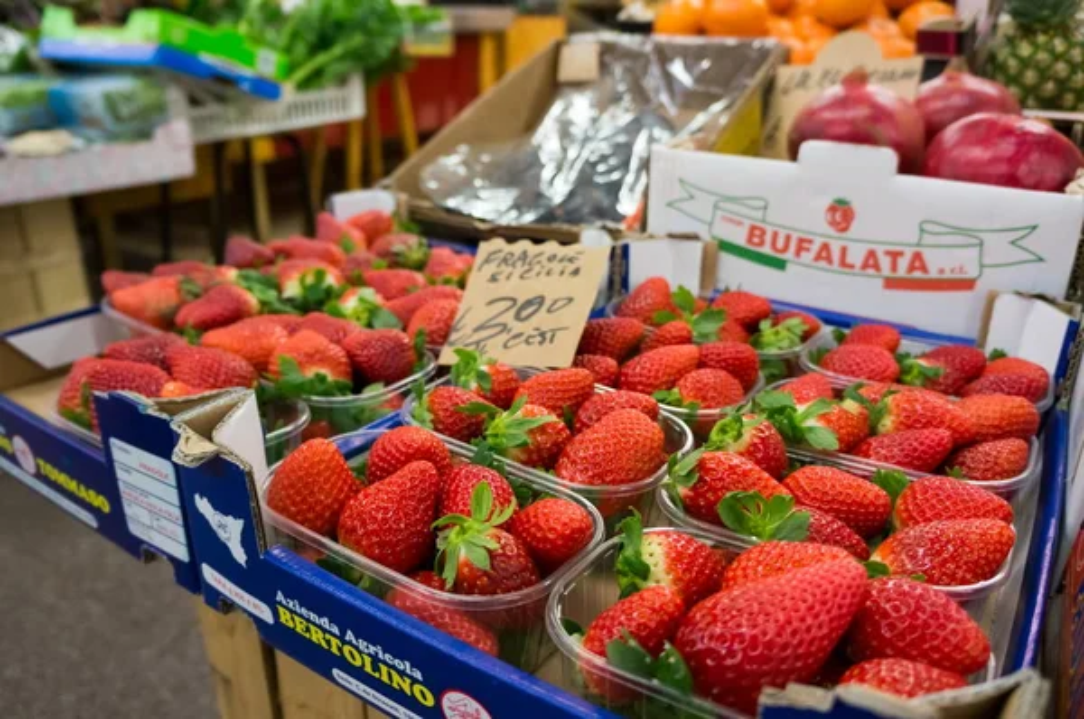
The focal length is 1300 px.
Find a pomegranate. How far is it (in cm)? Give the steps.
Location: (862, 120)
Edges: (799, 112), (924, 130)
Span in pixels = √((924 − 799)² + (130 − 112)²) = 126 px
True span ≈ 9.3 cm
Distance = focal length × true span ÷ span in pixels = 1300 × 9.3 ÷ 126 = 96.0 cm
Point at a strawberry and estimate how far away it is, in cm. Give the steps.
Location: (770, 631)
Edges: (692, 672), (866, 580)
Span in pixels = √((866 − 692)² + (672 − 580)²) = 197 px
True span ≈ 8.2 cm
Distance = focal length × true span ÷ span in pixels = 1300 × 8.2 ÷ 197 = 54.1 cm
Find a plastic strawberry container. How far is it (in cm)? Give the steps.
Location: (481, 611)
Edges: (261, 503), (542, 600)
Span in pixels = √((542 − 261)² + (600 − 503)²) = 297 px
True span ≈ 14.1 cm
Distance = focal length × true span ÷ span in pixels = 1300 × 14.1 ÷ 297 = 61.7 cm
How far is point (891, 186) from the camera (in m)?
0.88
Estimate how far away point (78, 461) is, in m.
0.78
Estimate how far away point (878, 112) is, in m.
0.95
